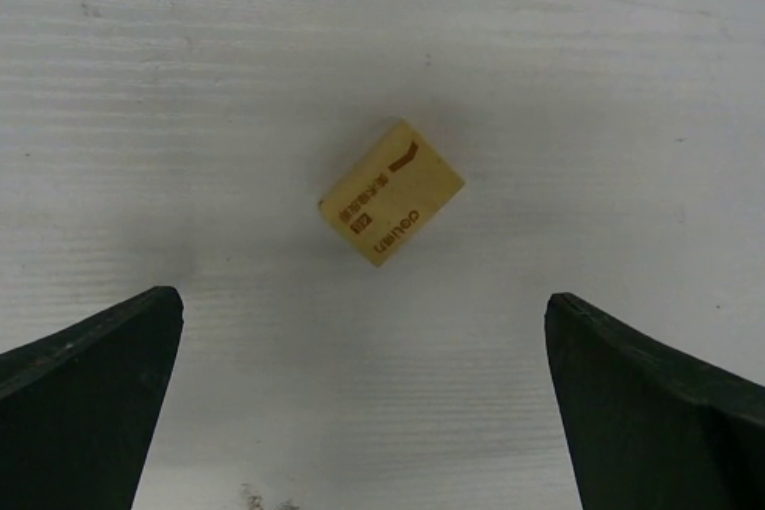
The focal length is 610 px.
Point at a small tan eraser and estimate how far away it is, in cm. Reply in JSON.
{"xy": [396, 189], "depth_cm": 15.1}
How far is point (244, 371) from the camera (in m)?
0.176
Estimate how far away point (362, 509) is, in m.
0.202
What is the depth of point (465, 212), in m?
0.169
